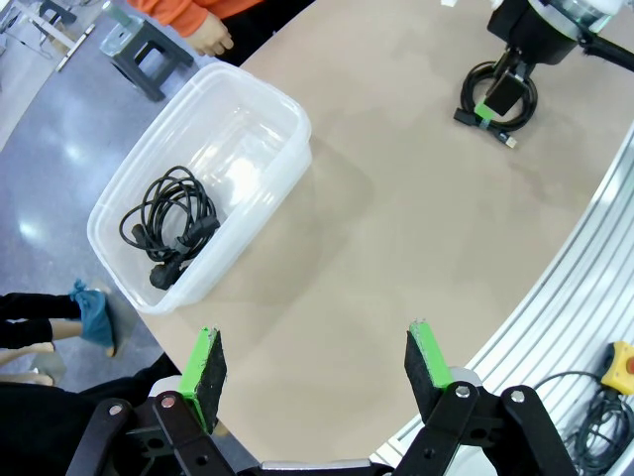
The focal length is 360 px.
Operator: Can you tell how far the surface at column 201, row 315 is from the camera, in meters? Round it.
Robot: About 0.52 m
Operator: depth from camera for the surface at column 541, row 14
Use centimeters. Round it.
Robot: About 23 cm
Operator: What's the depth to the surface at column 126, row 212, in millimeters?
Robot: About 514 mm
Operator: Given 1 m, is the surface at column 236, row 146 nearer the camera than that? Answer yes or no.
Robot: Yes
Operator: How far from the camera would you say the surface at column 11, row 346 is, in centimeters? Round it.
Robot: About 105 cm
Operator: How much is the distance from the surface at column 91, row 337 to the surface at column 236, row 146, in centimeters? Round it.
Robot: About 146 cm
